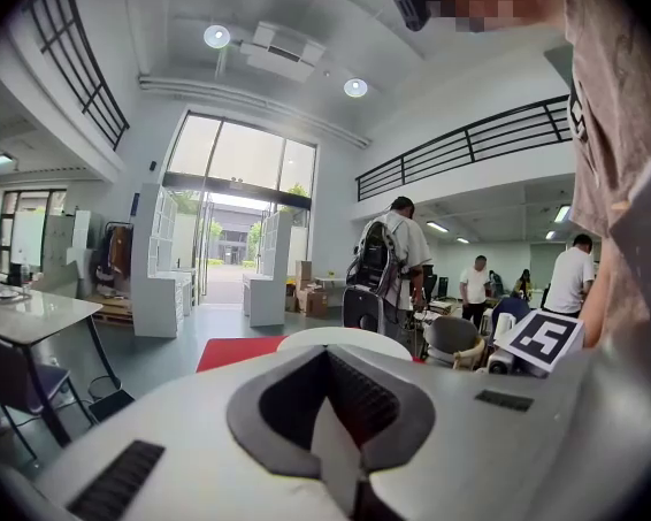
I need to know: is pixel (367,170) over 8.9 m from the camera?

No.

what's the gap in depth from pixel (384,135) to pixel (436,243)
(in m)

Around 2.91 m.

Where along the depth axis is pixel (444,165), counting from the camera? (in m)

Around 2.50 m.

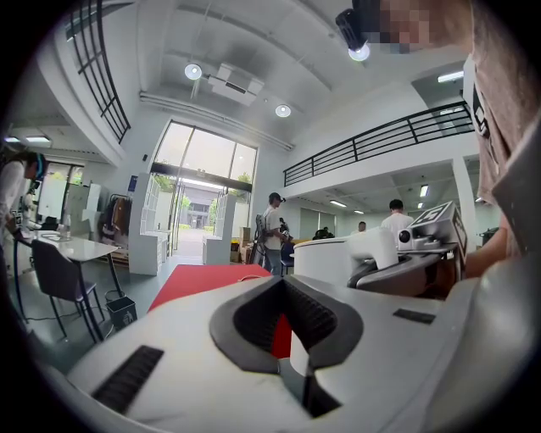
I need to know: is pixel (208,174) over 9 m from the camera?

No.

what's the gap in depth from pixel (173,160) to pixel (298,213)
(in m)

Around 2.19 m.

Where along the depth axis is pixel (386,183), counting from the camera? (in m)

Around 2.29 m.

